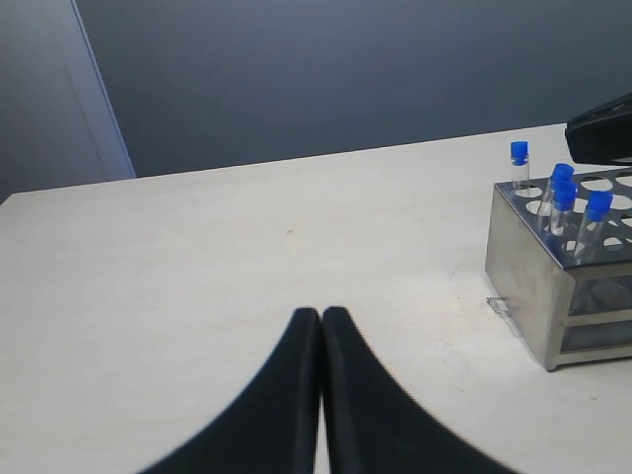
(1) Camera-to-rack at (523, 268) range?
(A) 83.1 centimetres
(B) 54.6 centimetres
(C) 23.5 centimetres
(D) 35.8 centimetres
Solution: D
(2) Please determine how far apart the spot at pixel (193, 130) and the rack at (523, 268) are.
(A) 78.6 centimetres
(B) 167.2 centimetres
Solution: A
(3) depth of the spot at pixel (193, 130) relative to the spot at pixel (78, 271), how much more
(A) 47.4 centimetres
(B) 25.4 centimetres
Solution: A
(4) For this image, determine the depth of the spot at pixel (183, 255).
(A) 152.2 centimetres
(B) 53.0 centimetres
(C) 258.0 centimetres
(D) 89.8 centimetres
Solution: B
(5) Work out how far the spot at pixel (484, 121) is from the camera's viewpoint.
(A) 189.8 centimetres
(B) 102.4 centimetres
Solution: B
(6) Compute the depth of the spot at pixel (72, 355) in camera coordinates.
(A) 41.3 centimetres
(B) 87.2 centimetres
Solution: A
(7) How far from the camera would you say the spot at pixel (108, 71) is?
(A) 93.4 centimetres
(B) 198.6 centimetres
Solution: A
